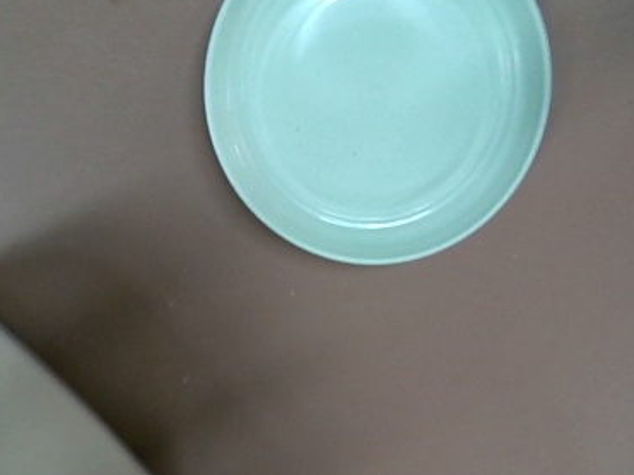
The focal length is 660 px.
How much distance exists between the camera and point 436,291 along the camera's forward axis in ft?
1.460

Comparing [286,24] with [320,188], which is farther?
[320,188]

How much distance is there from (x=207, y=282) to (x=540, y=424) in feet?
0.883

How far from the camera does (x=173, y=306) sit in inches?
16.79

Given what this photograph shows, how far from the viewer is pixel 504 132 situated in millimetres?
407

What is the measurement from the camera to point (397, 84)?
0.398m

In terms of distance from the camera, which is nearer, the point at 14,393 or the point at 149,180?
the point at 14,393

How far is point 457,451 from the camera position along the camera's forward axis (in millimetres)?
480

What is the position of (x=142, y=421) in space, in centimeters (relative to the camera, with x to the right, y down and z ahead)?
(-11.8, 12.5, 44.5)

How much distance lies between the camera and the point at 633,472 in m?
0.505

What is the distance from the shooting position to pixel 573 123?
0.425 metres

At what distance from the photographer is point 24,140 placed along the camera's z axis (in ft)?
1.282

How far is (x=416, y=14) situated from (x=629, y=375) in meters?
0.305

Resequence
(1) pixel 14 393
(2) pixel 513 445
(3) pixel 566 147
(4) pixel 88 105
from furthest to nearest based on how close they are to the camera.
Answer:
1. (2) pixel 513 445
2. (3) pixel 566 147
3. (4) pixel 88 105
4. (1) pixel 14 393

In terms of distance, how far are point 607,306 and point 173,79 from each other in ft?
1.082

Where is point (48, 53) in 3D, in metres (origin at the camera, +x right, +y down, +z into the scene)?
(-0.149, -0.101, 0.380)

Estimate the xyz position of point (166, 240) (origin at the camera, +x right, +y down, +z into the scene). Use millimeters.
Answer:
(-93, 2, 415)

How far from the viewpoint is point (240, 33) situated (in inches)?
14.70

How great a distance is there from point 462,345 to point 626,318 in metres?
0.124

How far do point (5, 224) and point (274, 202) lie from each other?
16.0cm

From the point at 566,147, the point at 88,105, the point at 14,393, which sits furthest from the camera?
the point at 566,147

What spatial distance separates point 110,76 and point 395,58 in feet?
0.538
